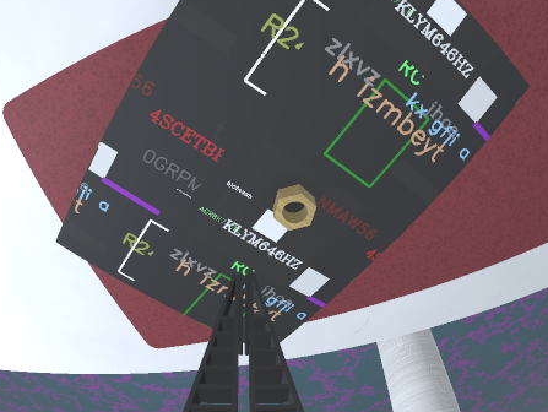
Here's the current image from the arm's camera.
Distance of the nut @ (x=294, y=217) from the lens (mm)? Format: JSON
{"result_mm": 193}
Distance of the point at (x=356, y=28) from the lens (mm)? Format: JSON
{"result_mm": 150}
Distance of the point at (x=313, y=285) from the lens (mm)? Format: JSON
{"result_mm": 224}
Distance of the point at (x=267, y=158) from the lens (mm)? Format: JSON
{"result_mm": 181}
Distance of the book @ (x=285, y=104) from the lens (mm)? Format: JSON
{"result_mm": 168}
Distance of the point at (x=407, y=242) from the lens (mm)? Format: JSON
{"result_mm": 254}
